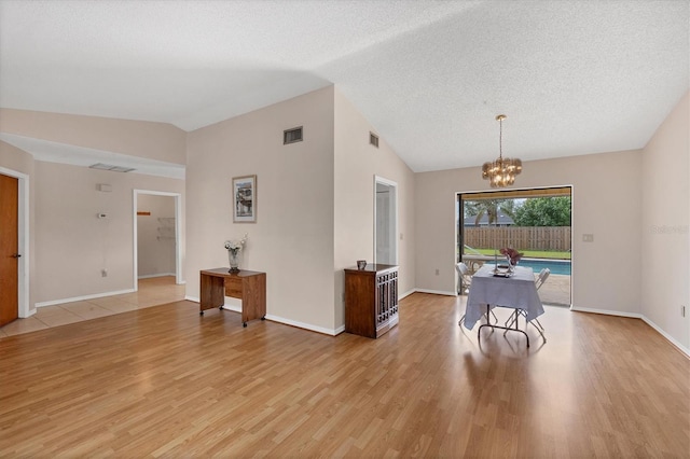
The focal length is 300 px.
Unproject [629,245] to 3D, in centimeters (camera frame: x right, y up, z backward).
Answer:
(434, -24, -454)

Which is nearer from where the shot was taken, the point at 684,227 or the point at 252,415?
the point at 252,415

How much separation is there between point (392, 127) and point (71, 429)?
4.73 metres

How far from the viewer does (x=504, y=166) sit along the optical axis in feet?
12.2

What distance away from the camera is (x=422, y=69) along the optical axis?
3291 mm

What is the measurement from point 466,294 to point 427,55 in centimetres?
457

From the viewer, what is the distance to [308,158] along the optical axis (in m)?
3.90

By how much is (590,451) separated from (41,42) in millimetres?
4985

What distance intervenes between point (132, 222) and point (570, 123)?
795 cm

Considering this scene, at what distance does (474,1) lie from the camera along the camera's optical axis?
2.41 meters

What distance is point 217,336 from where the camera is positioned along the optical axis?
367 centimetres

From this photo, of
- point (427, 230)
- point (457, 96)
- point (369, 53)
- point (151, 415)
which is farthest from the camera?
point (427, 230)

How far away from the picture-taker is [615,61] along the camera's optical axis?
9.52ft

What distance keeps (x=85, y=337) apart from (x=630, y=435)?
17.3 ft

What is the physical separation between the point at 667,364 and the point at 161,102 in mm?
6630

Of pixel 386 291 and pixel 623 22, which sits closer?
pixel 623 22

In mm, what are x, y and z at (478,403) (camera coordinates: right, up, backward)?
(1025, -1340, -2289)

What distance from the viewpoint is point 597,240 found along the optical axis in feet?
15.5

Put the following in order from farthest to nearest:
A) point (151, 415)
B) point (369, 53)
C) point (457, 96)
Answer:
point (457, 96) → point (369, 53) → point (151, 415)

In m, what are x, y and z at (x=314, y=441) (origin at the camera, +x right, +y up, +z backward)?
(-0.19, -1.34, -1.88)

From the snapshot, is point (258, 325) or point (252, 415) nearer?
point (252, 415)

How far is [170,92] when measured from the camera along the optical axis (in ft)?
12.5

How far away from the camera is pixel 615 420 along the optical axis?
208 centimetres
